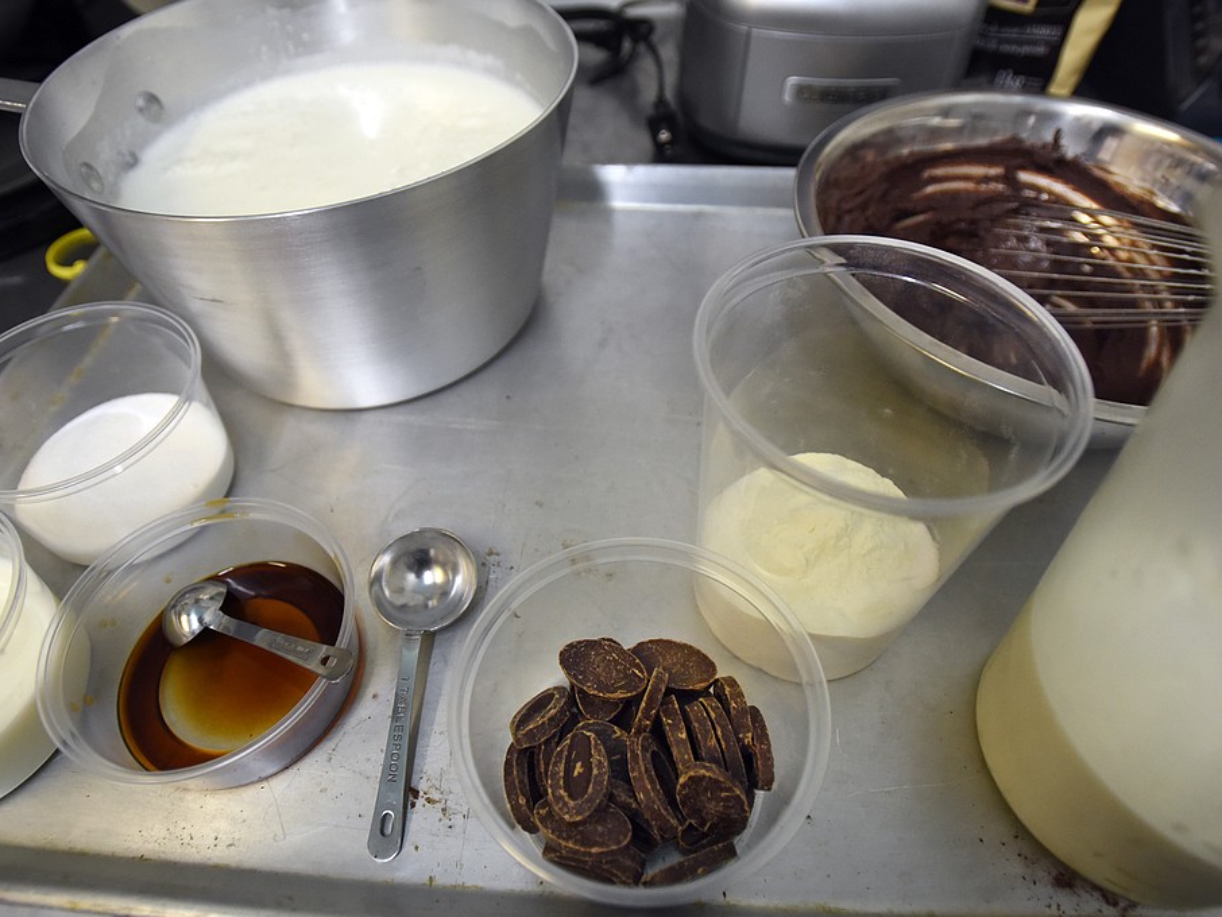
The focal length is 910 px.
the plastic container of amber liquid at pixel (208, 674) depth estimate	287 mm.
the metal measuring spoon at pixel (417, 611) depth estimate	297 mm.
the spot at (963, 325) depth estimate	288 mm.
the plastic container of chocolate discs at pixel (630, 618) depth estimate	300 mm.
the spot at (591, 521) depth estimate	330 mm.
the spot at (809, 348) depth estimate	316 mm.
